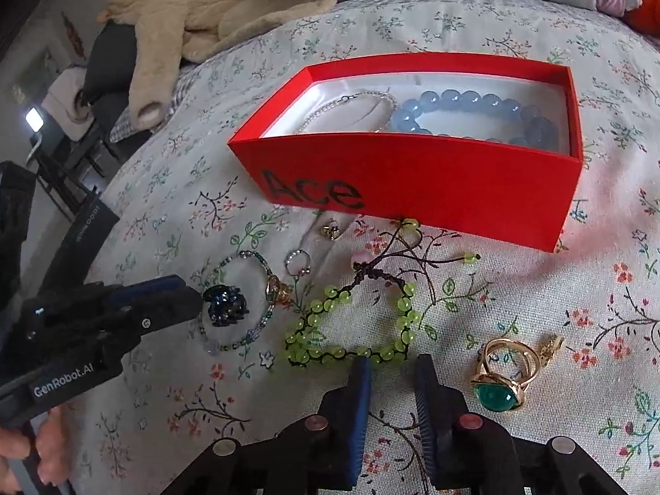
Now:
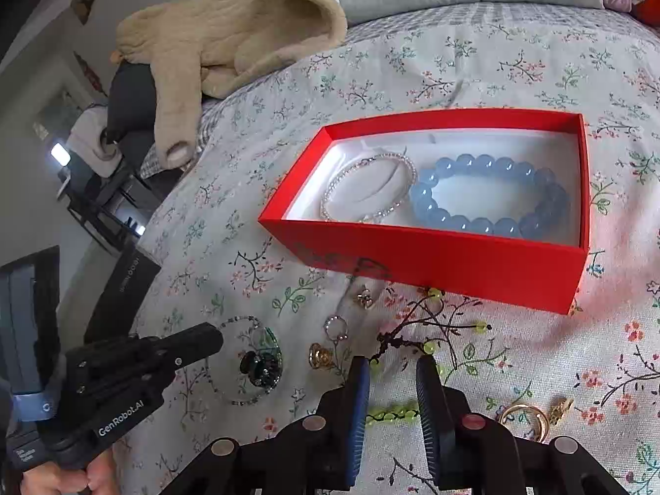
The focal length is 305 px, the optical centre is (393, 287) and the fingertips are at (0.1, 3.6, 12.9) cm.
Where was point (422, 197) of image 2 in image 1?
[404, 121]
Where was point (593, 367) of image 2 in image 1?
[582, 306]
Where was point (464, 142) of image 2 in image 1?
[450, 83]
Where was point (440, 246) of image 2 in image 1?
[423, 159]
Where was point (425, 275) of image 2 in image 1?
[402, 201]
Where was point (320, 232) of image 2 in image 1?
[295, 148]
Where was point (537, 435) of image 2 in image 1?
[526, 378]
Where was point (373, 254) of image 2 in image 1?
[348, 175]
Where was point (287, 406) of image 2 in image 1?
[237, 350]
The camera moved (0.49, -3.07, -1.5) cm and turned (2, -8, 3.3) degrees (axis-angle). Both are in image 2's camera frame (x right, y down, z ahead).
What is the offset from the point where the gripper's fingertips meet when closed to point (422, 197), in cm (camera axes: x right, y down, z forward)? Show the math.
Match in image 1: (404, 121)
Lens distortion: too large to triangulate
Depth ≈ 14.7 cm
Right of the camera ≈ 1.4 cm
Down from the camera ≈ -4.5 cm
Offset = (right, down, depth) - fingertips = (1.4, -4.5, 14.7) - (0.1, 3.6, 12.9) = (1.3, -8.1, 1.8) cm
Would the fingertips close on that exact spot? no
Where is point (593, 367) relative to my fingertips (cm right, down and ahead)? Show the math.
Match in image 1: (582, 306)
Lens distortion: too large to triangulate
Depth ≈ 11.7 cm
Right of the camera ≈ 9.3 cm
Down from the camera ≈ 3.7 cm
Offset = (right, down, depth) - fingertips = (9.3, 3.7, 11.7) - (0.1, 3.6, 12.9) = (9.2, 0.1, -1.2) cm
Would the fingertips close on that exact spot? no
